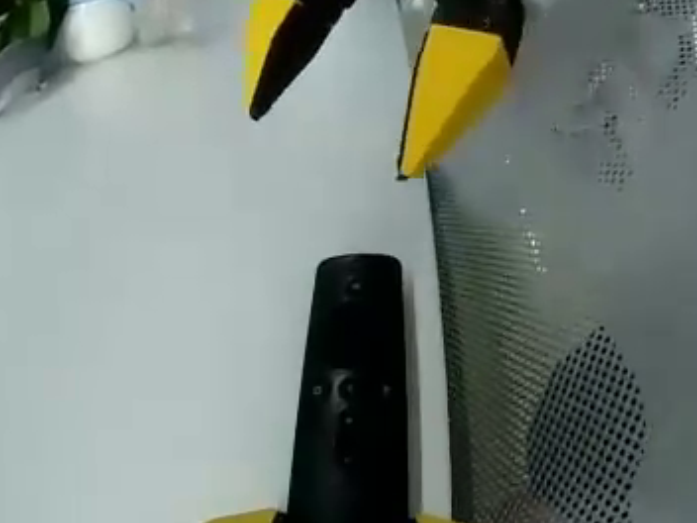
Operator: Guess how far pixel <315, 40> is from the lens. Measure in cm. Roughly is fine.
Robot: 15 centimeters
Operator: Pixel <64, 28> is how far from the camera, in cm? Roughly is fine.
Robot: 42 centimeters
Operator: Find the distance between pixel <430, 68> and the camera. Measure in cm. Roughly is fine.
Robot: 11 centimeters
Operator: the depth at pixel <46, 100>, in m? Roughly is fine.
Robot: 0.39 meters
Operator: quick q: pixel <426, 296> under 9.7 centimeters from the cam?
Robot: No
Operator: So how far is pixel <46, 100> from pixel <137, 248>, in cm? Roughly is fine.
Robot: 37 centimeters
